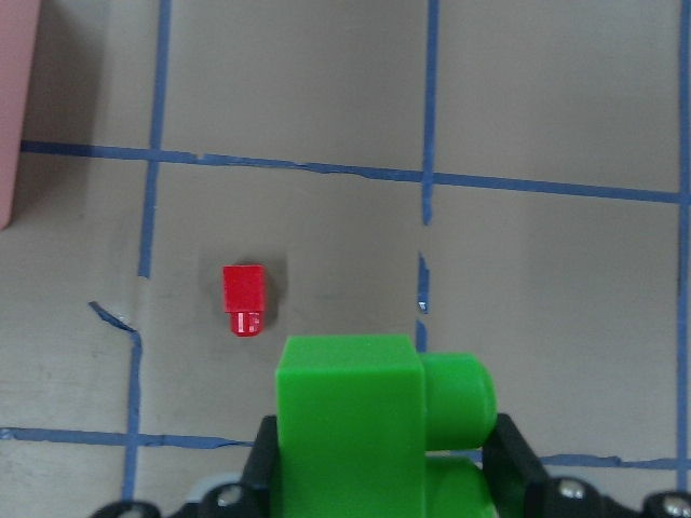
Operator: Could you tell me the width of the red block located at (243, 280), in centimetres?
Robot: 3.1 centimetres
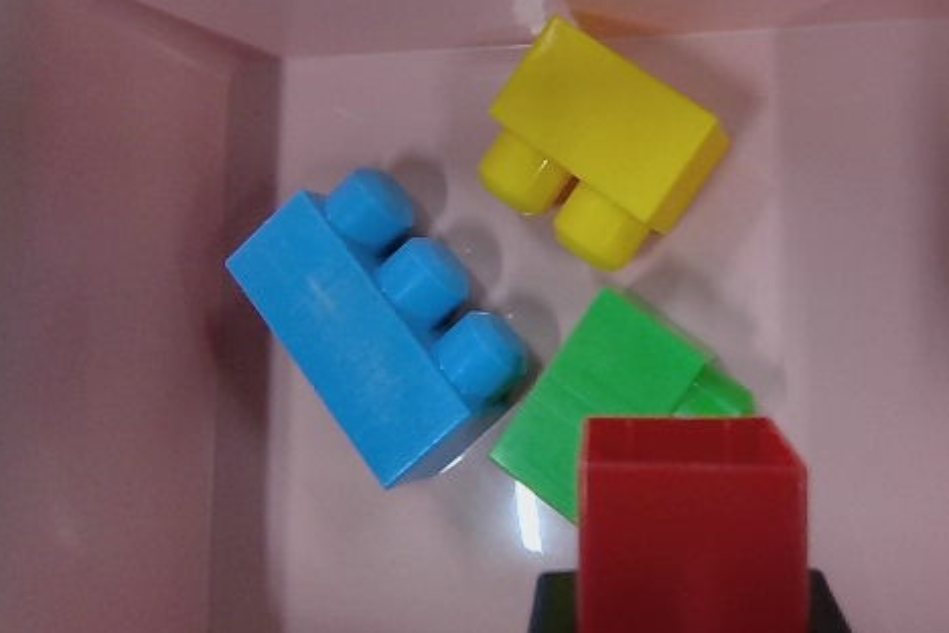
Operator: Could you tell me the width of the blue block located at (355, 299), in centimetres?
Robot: 5.9 centimetres
